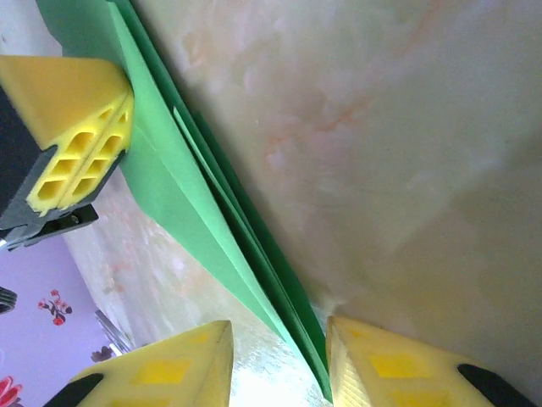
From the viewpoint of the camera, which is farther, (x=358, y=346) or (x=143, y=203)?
(x=143, y=203)

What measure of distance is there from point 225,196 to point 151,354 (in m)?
0.05

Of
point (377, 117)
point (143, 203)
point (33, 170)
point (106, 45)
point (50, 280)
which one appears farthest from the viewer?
point (50, 280)

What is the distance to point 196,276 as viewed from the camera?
16.0 cm

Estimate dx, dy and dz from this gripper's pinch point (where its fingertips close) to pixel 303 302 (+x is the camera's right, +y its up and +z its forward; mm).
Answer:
(7, 7, 6)

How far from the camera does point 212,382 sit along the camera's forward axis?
6.9cm

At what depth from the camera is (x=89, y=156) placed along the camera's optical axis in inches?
5.12

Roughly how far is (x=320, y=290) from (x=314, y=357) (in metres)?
0.03

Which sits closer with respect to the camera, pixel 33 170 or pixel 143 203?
pixel 33 170

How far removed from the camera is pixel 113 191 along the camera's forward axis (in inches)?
8.40

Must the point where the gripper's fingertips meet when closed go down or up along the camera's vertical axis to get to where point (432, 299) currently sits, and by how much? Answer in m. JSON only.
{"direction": "up", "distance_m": 0.017}

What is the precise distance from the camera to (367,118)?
6.2cm

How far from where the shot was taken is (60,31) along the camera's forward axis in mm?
170

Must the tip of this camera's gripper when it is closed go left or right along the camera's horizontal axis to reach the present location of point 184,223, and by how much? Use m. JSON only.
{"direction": "left", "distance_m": 0.040}

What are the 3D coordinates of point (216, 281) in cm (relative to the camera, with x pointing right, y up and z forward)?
(-2.5, -3.4, 14.5)

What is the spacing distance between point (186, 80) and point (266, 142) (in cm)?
3.7

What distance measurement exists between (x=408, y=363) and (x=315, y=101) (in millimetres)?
57

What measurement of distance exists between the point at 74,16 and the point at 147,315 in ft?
0.76

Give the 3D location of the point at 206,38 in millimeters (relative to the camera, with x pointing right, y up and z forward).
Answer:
(-18, 44, 87)

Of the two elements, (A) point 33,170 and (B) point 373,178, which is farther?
(A) point 33,170

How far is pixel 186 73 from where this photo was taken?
10.0 centimetres

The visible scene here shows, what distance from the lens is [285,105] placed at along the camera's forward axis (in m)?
0.08

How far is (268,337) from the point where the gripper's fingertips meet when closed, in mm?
39

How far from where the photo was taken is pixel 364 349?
0.07 meters

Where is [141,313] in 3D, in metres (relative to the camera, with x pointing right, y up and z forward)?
(-0.123, -0.101, 0.304)

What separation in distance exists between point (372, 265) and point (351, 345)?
1.8 centimetres

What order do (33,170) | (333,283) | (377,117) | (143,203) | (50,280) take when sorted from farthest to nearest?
(50,280)
(143,203)
(33,170)
(333,283)
(377,117)
